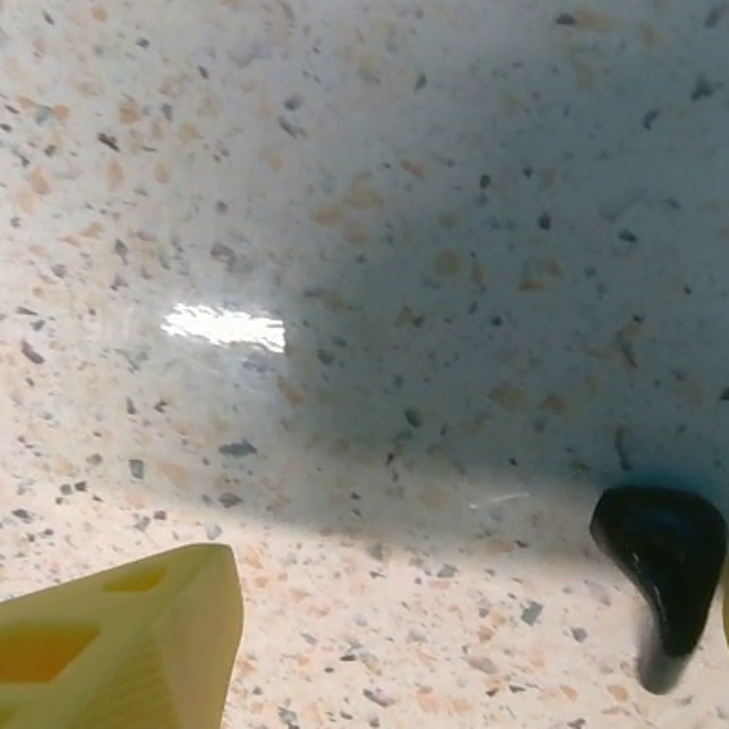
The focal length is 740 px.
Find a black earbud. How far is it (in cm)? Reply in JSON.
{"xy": [665, 569], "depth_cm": 9.0}
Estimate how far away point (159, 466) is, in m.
0.11
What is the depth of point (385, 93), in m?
0.09
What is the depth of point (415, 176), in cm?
8.8
